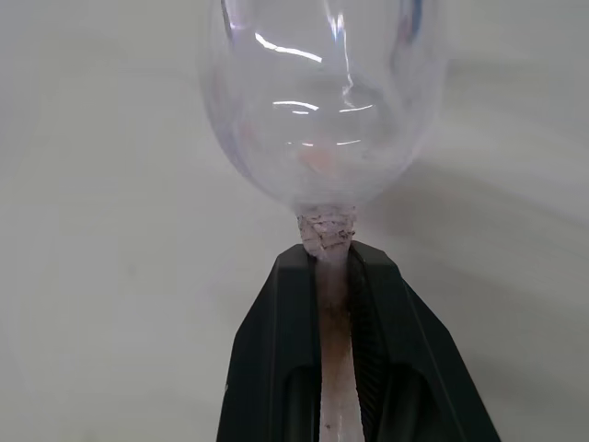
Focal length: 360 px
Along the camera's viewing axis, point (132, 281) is 17.5 centimeters out.
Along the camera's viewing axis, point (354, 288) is 8.1 centimeters out.
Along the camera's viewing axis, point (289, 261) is 8.3 centimeters out.
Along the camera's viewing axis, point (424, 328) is 6.5 centimeters out.
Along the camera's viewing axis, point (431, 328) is 6.5 centimeters out.
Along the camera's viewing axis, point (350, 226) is 8.7 centimeters out.
